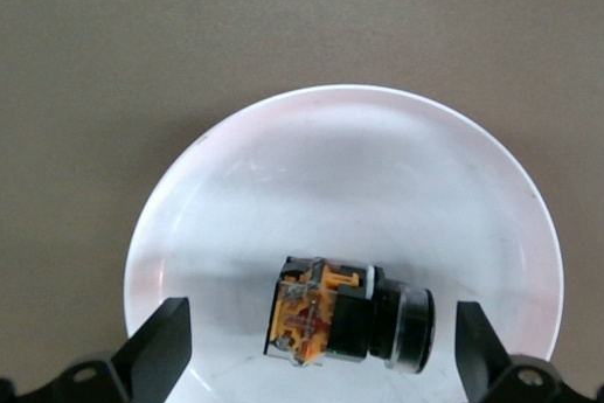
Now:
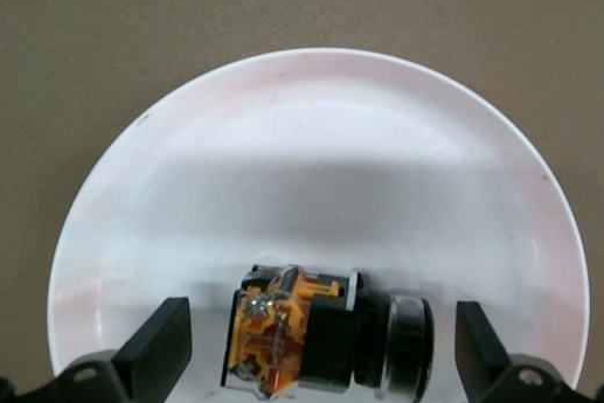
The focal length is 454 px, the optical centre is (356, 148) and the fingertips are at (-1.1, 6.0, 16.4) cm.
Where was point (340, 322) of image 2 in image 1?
[360, 309]
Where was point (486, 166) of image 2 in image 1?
[483, 182]
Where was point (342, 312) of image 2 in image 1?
[363, 301]
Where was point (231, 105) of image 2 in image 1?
[272, 126]
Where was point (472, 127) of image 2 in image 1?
[473, 150]
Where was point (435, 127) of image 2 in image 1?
[442, 148]
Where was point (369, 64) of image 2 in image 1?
[389, 98]
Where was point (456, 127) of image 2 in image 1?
[459, 149]
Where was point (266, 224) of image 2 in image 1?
[298, 222]
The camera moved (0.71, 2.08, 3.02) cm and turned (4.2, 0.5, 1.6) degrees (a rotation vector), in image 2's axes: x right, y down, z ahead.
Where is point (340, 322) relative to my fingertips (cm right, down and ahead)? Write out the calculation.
Match in image 1: (360, 309)
Lens distortion: small
With the camera's turn undone = (360, 309) rotated by (-4.2, -0.5, -1.6) degrees = (361, 347)
Shift in y = 347 - 322 = 25 px
Pixels from centre = 347 - 148 = 199 px
Depth = (focal length × move down - pixels from centre × move ahead) / shift = (454 × 2.08 - 199 × 3.02) / 25 = (944.32 - 600.98) / 25 = 343.34 / 25 = 13.7 cm
Right of the camera = (x - centre x) × depth / focal length = (340 - 356) × 13.7 / 454 = -0.5 cm
Down from the camera = (y - centre y) × depth / focal length = (322 - 148) × 13.7 / 454 = 5.3 cm
From the fingertips = (right, down, depth) - fingertips = (-0.5, 5.3, 13.7) - (-1.1, 6.0, 16.4) = (0.6, -0.7, -2.7) cm
Between the fingers? maybe
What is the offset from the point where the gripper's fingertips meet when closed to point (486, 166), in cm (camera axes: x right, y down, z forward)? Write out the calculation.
Match in image 1: (483, 182)
Lens distortion: small
With the camera's turn undone = (483, 182) rotated by (-4.2, -0.5, -1.6) degrees = (481, 212)
Shift in y = 212 - 166 = 46 px
Pixels from centre = 212 - 148 = 64 px
Depth = (focal length × move down - pixels from centre × move ahead) / shift = (454 × 2.08 - 64 × 3.02) / 46 = (944.32 - 193.28) / 46 = 751.04 / 46 = 16.3 cm
Right of the camera = (x - centre x) × depth / focal length = (486 - 356) × 16.3 / 454 = 4.7 cm
Down from the camera = (y - centre y) × depth / focal length = (166 - 148) × 16.3 / 454 = 0.6 cm
From the fingertips = (right, down, depth) - fingertips = (4.7, 0.6, 16.3) - (-1.1, 6.0, 16.4) = (5.8, -5.4, -0.1) cm
Between the fingers? no
